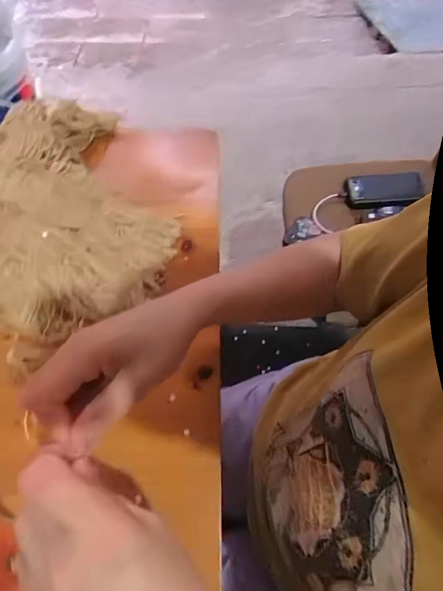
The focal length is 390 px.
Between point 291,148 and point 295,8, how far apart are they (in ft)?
4.055

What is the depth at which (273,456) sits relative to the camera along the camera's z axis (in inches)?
15.91

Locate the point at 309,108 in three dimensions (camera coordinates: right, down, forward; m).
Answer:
(0.308, -0.657, 1.379)

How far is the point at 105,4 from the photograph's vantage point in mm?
2005

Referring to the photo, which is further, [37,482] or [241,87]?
[241,87]

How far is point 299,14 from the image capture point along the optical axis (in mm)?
2014

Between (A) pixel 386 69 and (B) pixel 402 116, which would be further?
(A) pixel 386 69

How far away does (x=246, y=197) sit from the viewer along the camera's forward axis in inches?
50.29

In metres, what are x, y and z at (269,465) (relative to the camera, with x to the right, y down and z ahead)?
(0.049, 0.175, 0.404)

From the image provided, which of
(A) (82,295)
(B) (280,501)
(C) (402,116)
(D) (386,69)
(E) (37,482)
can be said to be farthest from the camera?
(D) (386,69)

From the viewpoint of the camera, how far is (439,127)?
136.1cm

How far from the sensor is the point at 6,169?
17.00 inches

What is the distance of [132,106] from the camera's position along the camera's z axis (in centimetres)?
153.0

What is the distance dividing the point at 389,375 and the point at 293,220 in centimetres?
57.8

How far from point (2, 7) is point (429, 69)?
1.481 meters

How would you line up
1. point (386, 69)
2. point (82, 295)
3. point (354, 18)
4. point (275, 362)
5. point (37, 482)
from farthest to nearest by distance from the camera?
point (354, 18) → point (386, 69) → point (275, 362) → point (82, 295) → point (37, 482)

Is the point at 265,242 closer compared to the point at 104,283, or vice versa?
the point at 104,283

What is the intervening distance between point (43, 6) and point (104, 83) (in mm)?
925

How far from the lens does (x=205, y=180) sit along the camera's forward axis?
1266 mm

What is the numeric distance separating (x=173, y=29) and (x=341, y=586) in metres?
2.279

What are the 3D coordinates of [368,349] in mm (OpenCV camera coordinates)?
(109, 40, 291)

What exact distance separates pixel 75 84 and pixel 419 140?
1.307 meters

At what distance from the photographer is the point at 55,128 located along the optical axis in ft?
1.553
